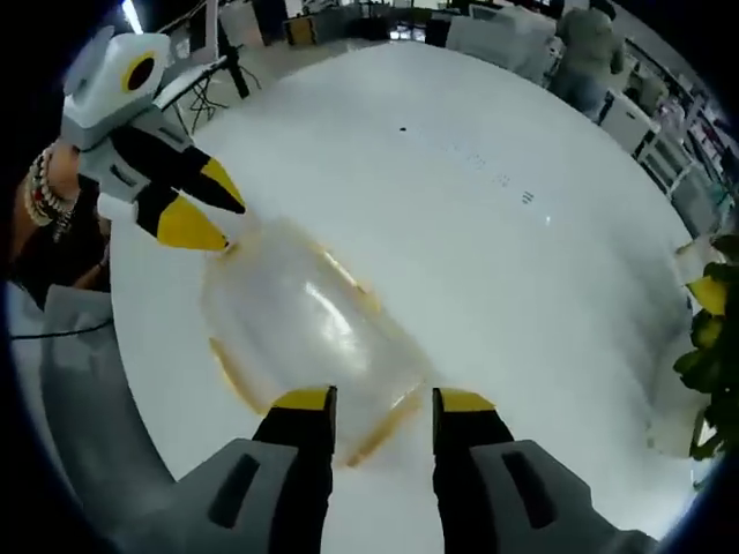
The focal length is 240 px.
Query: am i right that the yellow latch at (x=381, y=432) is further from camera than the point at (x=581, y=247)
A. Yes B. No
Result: B. No
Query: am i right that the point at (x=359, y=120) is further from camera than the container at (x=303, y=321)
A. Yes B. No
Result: A. Yes
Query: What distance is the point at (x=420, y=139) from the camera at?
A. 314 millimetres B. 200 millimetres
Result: A. 314 millimetres
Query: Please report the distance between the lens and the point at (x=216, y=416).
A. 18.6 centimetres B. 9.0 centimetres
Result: A. 18.6 centimetres
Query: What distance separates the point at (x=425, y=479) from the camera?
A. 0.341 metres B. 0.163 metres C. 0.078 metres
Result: B. 0.163 metres
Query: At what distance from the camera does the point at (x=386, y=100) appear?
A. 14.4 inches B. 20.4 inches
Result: A. 14.4 inches
